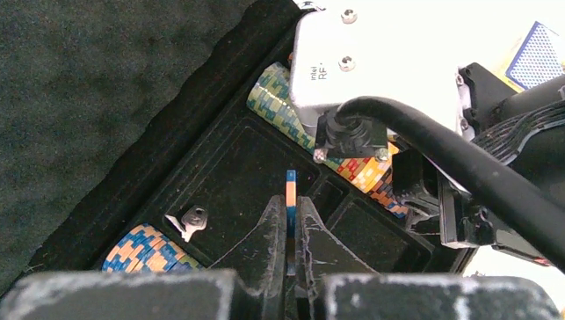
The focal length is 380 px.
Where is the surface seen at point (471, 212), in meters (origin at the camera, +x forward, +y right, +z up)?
(0.129, 0.066, -0.018)

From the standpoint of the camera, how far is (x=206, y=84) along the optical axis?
26.1cm

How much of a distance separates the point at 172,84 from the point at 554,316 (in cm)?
25.0

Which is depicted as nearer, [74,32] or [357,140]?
[357,140]

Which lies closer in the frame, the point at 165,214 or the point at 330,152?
the point at 330,152

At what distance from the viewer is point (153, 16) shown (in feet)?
0.734

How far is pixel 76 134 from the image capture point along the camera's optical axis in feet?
0.722

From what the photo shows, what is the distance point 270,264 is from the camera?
82 millimetres

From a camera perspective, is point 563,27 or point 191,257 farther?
point 563,27

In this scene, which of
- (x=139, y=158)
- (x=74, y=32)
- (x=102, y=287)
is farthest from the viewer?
(x=139, y=158)

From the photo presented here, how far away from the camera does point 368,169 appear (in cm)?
25.2

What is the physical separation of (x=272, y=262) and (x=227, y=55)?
210 millimetres

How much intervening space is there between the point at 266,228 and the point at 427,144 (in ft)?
0.187

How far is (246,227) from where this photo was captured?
27.5cm

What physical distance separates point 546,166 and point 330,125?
0.265ft

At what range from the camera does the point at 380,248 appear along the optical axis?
0.280 meters

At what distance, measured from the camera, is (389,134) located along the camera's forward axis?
0.115 meters

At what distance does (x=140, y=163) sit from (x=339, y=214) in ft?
0.461

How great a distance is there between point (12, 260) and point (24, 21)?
0.136 meters

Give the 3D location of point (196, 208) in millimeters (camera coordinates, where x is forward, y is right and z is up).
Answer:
(273, -61, -35)

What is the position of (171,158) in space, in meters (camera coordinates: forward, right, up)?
(0.254, -0.073, 0.001)

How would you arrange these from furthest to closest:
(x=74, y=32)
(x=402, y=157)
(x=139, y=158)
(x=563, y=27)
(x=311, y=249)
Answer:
(x=563, y=27), (x=139, y=158), (x=74, y=32), (x=402, y=157), (x=311, y=249)

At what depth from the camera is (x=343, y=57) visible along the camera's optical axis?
116mm
